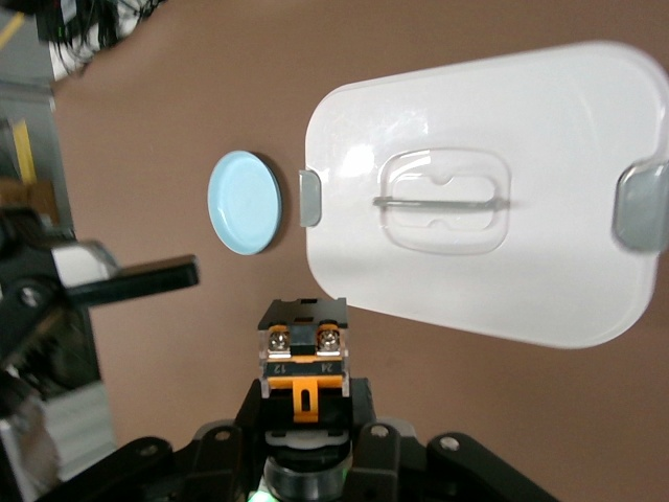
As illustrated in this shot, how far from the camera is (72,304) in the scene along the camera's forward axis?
0.236 m

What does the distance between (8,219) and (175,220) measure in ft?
2.119

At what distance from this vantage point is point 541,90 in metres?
0.314

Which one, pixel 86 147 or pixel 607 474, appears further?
pixel 86 147

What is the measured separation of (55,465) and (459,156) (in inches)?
15.24

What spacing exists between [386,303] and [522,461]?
29.8 centimetres

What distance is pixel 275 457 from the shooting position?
0.413 ft

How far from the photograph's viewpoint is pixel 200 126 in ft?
2.556

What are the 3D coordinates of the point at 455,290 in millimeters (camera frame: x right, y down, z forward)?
(111, 35, 381)

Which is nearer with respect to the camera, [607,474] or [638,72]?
[638,72]

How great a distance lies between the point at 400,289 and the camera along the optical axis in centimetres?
41.4

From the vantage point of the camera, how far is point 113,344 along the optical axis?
1147 millimetres

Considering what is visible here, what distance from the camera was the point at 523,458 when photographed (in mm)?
515

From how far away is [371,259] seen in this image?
0.428m

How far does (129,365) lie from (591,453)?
1.084m

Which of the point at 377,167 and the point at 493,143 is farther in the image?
the point at 377,167

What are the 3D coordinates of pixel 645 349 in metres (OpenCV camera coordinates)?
(0.327, 0.103, 0.424)
